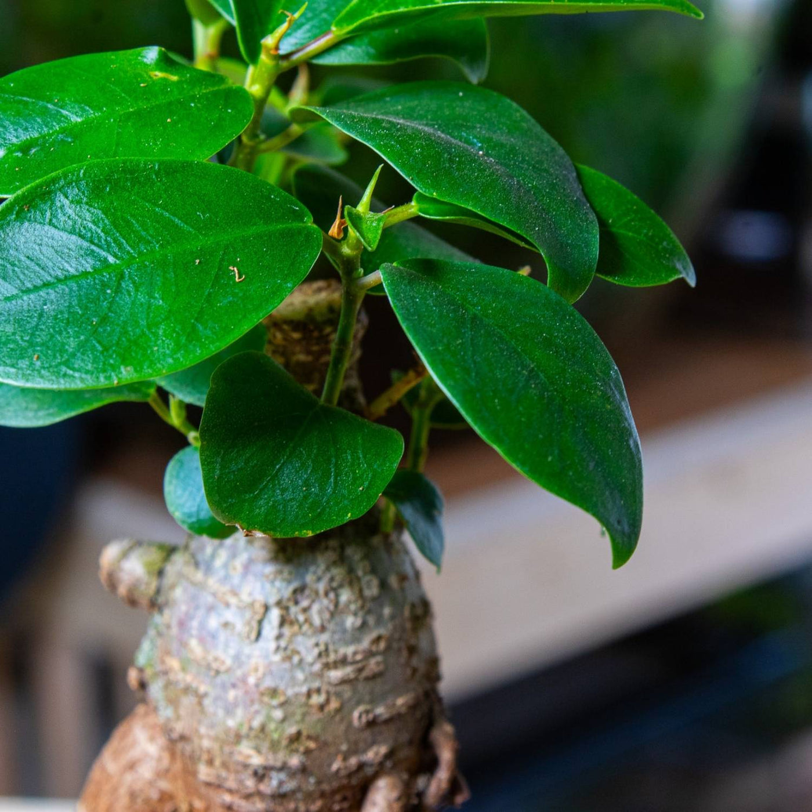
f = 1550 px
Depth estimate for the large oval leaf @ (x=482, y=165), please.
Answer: 299 millimeters
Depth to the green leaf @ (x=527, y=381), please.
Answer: 280 millimeters
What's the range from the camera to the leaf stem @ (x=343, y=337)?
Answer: 320 millimeters
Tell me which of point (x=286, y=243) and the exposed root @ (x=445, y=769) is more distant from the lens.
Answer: the exposed root @ (x=445, y=769)
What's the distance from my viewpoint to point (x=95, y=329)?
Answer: 273 millimeters
